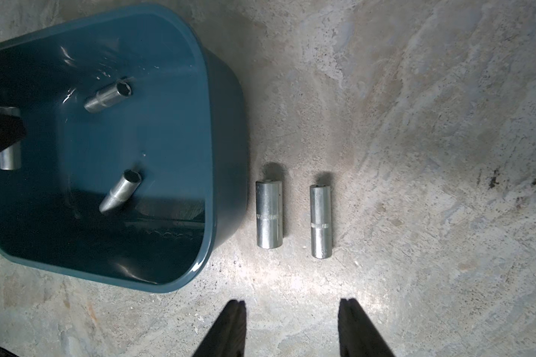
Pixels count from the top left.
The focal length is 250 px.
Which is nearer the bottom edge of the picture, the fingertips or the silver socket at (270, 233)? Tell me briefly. The fingertips are nearer the bottom of the picture than the silver socket at (270, 233).
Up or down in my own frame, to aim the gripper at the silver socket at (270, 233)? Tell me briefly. Shift down.
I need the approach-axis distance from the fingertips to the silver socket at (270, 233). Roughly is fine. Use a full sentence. In the gripper's forward direction, the gap from the tips to the silver socket at (270, 233) measures 0.08m.
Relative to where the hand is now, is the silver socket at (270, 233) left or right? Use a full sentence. With the gripper as reference, the silver socket at (270, 233) sits to the left.
